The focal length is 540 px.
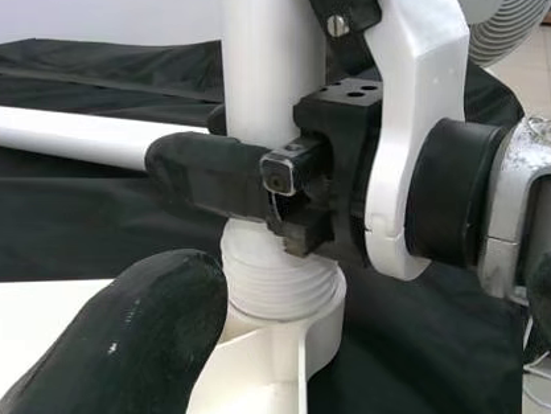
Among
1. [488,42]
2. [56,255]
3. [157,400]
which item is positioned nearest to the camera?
[157,400]

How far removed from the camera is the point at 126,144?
0.364 meters

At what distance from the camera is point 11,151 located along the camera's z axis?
1.334 ft

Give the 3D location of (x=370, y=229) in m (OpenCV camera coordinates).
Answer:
(0.031, 0.007, 0.170)

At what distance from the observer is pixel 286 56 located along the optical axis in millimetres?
182

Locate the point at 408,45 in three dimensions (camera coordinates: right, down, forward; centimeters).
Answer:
(3.8, -4.6, 15.1)

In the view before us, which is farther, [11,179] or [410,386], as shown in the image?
[11,179]

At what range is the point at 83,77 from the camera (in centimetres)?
54.6

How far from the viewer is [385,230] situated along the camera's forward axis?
0.166m

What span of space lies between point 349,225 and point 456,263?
0.122 ft

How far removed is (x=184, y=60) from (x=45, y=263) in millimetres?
343

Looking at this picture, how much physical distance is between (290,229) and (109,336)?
0.118 m

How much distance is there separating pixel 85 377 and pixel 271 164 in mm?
114

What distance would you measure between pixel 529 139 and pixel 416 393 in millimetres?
125

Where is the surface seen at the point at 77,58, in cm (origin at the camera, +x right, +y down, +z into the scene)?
(-20.4, -15.3, 59.0)

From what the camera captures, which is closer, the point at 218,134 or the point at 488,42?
the point at 218,134

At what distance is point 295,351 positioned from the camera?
0.216m

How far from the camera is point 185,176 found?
0.682ft

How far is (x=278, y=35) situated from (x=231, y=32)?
18 millimetres

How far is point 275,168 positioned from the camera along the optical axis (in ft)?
0.554

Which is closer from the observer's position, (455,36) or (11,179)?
(455,36)

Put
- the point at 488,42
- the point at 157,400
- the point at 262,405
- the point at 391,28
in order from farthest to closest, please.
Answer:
1. the point at 488,42
2. the point at 262,405
3. the point at 391,28
4. the point at 157,400

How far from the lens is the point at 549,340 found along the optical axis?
0.300ft
